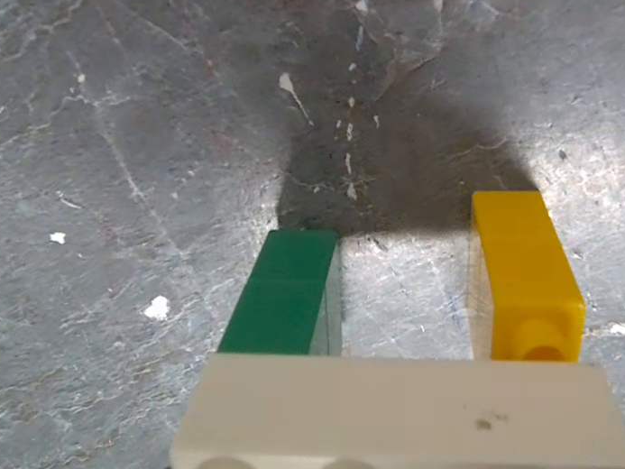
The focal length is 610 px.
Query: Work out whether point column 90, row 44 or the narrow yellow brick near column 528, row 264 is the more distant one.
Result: Point column 90, row 44
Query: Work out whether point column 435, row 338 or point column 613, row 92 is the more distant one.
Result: Point column 435, row 338
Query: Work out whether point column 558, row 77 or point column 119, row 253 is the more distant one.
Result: Point column 119, row 253
